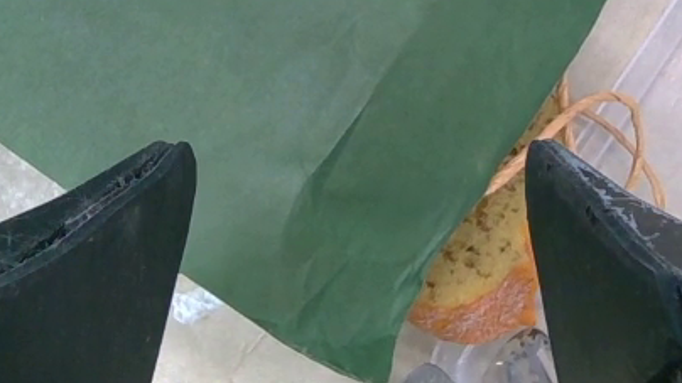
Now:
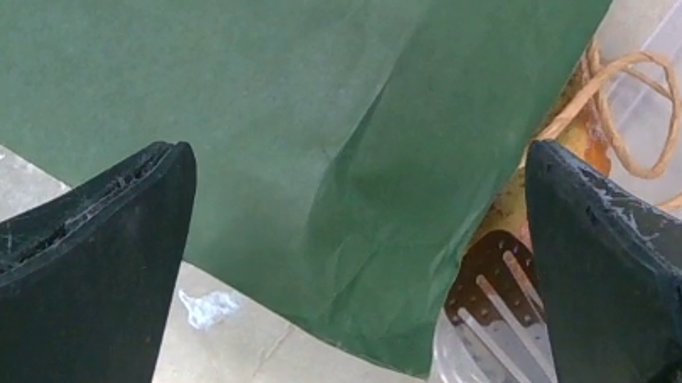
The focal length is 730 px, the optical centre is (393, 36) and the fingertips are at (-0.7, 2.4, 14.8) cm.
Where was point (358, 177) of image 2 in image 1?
[332, 194]
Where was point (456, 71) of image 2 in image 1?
[432, 100]
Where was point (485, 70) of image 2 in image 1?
[459, 100]
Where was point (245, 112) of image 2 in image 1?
[230, 125]
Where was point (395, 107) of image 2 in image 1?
[372, 129]
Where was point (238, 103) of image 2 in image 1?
[225, 117]
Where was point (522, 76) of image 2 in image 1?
[493, 108]
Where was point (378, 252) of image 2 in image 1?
[347, 266]
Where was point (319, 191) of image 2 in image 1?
[295, 205]
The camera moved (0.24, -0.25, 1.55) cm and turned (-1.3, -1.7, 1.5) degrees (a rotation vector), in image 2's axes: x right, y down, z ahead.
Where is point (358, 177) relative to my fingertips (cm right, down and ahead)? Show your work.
In image 1: (332, 194)
Lens distortion: small
Without the rotation = (332, 194) rotated by (1.3, 1.7, -1.5) degrees = (358, 178)
Disparity in y = 178 − 177 = 1 px, too small to triangulate
Depth by eye ≈ 19.8 cm
Right of the camera = (x − centre x) × depth / focal length = (358 − 393) × 19.8 / 730 = -0.9 cm
Down from the camera = (y − centre y) × depth / focal length = (177 − 36) × 19.8 / 730 = 3.8 cm
From the fingertips = (right, down, depth) − fingertips = (-0.9, 3.8, 19.8) − (-0.7, 2.4, 14.8) = (-0.2, 1.4, 5.0) cm
Between the fingers? no
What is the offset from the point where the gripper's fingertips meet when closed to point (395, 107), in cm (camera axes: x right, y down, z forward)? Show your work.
In image 1: (372, 129)
Lens distortion: small
Without the rotation = (372, 129) rotated by (1.3, 1.7, -1.5) degrees = (396, 112)
Disparity in y = 112 − 107 = 5 px, too small to triangulate
Depth by eye ≈ 20.4 cm
Right of the camera = (x − centre x) × depth / focal length = (395 − 393) × 20.4 / 730 = 0.1 cm
Down from the camera = (y − centre y) × depth / focal length = (107 − 36) × 20.4 / 730 = 2.0 cm
From the fingertips = (right, down, depth) − fingertips = (0.1, 2.0, 20.4) − (-0.7, 2.4, 14.8) = (0.8, -0.4, 5.6) cm
Between the fingers? no
